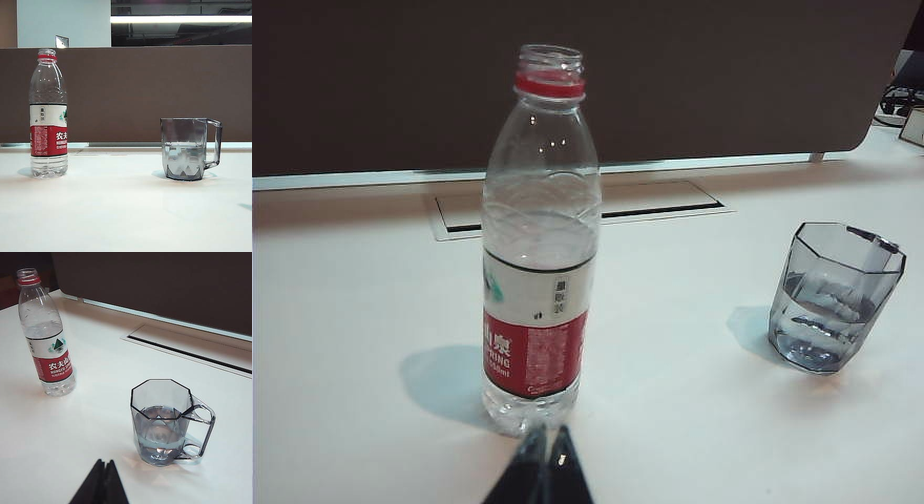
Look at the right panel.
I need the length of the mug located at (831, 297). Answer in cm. 12.3 cm or so.
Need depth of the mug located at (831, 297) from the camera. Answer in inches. 13.9 in from the camera.
